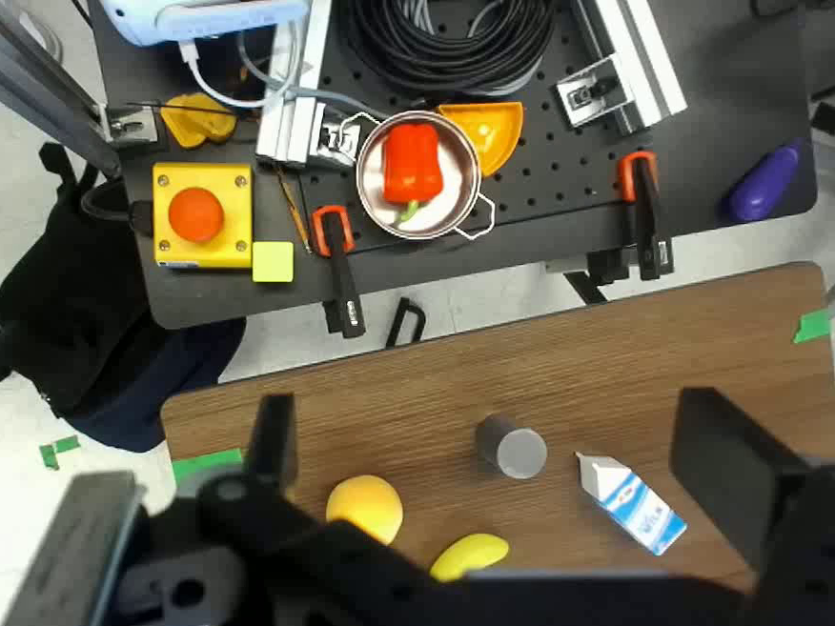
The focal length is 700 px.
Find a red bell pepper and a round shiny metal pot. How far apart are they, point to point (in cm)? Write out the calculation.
Red bell pepper: at (412, 164), depth ~ 55.4 cm
Round shiny metal pot: at (461, 186), depth ~ 58.1 cm
Difference in the image plane ~ 4.4 cm
Depth difference = 58.1 - 55.4 = 2.7 cm
Straight-line distance = sqrt(difference in the image plane**2 + depth difference**2) = sqrt(4.4**2 + 2.7**2) = 5.2 cm
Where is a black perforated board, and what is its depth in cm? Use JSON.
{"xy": [561, 174], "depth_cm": 61.0}
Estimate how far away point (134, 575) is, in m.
0.104
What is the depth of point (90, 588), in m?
0.091
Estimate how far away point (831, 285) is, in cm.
145.9
